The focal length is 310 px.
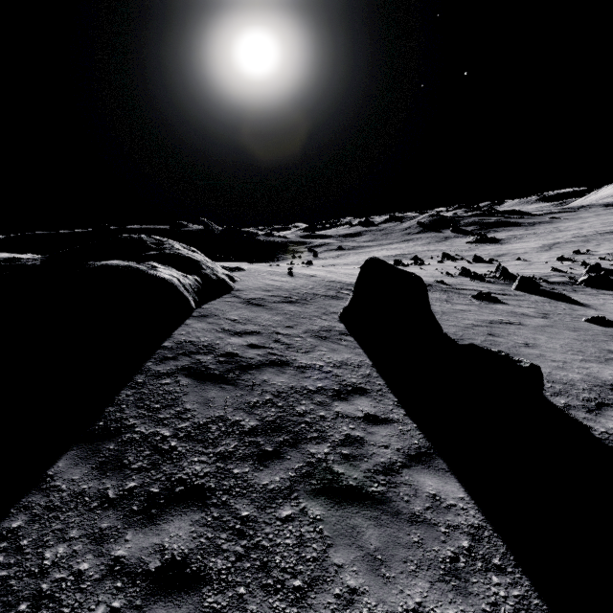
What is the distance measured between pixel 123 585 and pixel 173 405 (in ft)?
10.3

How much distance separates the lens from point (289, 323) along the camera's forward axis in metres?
11.2

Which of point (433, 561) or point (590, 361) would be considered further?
point (590, 361)

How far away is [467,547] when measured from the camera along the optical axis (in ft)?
13.1

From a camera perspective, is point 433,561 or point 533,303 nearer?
point 433,561

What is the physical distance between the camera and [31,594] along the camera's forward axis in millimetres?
3350

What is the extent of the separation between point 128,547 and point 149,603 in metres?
0.75

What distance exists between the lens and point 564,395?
25.5 ft

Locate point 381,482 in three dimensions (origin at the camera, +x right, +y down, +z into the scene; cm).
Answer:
(120, 281, 489)

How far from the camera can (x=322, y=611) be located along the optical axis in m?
3.31

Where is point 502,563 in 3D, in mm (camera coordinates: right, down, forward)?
(2440, 3204, 3818)

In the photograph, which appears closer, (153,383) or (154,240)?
(153,383)

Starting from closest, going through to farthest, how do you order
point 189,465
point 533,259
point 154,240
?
point 189,465 → point 154,240 → point 533,259

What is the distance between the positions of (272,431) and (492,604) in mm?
3749

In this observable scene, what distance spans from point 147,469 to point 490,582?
193 inches

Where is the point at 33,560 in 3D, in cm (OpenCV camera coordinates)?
(-325, 302, 364)

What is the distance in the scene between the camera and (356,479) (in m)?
4.93

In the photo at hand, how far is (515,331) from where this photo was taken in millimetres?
12688

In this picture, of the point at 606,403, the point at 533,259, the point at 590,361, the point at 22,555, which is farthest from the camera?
the point at 533,259

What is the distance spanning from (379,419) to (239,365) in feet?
12.2

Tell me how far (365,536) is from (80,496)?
4047 millimetres

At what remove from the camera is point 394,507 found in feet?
14.8

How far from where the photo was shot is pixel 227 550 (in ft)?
12.7
